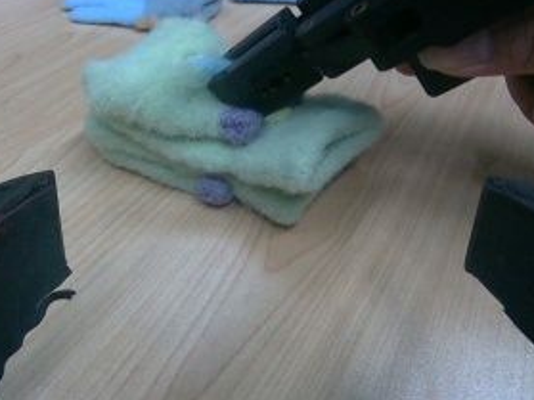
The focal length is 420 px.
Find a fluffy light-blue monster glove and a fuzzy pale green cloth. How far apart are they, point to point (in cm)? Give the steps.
Fluffy light-blue monster glove: at (129, 2), depth ≈ 32.2 cm
Fuzzy pale green cloth: at (159, 133), depth ≈ 16.7 cm
Gap across the image ≈ 12.7 cm
Depth gap = 32.2 - 16.7 = 15.5 cm
Total distance = √(gap across the image² + depth gap²) = √(12.7² + 15.5²) = 20.0 cm
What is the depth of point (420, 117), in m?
0.22
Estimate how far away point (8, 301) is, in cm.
6.8
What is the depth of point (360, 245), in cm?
15.8
